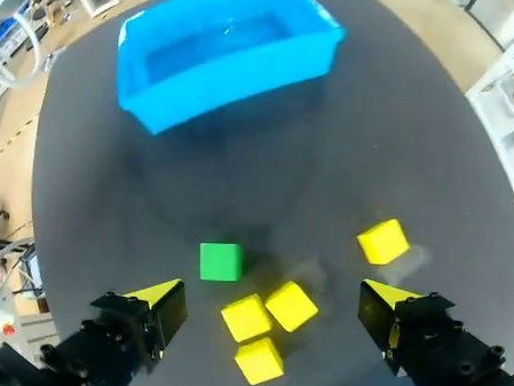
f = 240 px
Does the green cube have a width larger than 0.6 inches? yes
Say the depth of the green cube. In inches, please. about 7.1 inches
